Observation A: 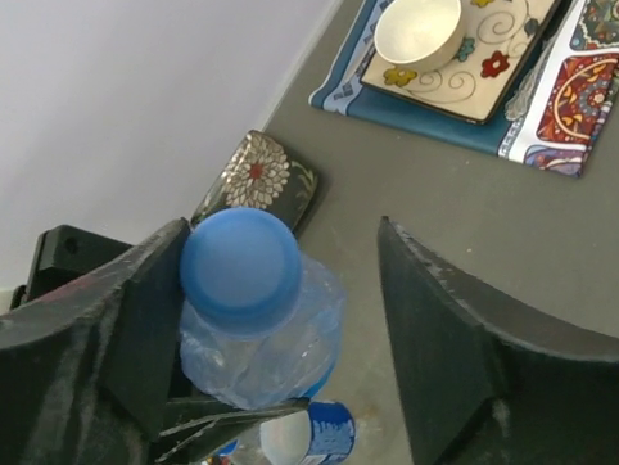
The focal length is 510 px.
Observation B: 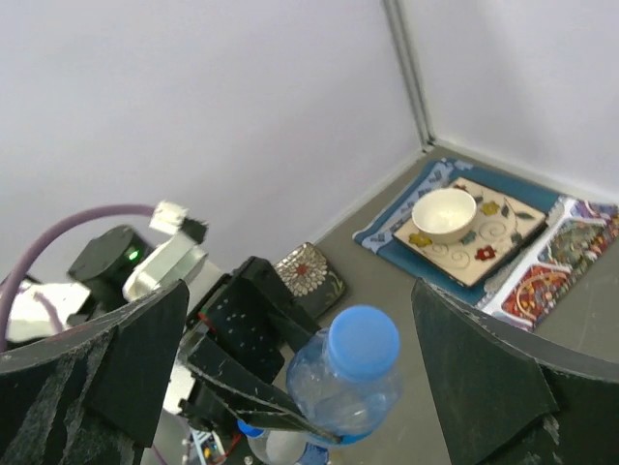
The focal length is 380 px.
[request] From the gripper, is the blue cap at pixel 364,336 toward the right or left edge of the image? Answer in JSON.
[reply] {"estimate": "right"}
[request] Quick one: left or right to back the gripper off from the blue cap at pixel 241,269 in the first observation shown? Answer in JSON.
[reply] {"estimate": "right"}
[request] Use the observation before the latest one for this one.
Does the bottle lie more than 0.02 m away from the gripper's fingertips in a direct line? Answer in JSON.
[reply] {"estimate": true}
